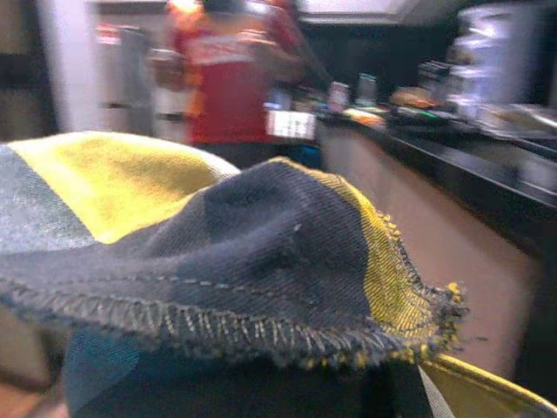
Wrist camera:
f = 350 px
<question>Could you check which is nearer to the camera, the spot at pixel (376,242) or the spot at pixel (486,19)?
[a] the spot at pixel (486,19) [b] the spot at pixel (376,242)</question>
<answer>[b] the spot at pixel (376,242)</answer>
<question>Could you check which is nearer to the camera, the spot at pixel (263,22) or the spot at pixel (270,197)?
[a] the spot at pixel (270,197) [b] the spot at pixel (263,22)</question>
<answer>[a] the spot at pixel (270,197)</answer>
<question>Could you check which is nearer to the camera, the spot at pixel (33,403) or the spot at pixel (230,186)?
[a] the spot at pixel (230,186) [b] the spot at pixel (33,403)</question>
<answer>[a] the spot at pixel (230,186)</answer>
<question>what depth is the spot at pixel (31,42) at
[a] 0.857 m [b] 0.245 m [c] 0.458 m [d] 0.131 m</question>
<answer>[a] 0.857 m</answer>
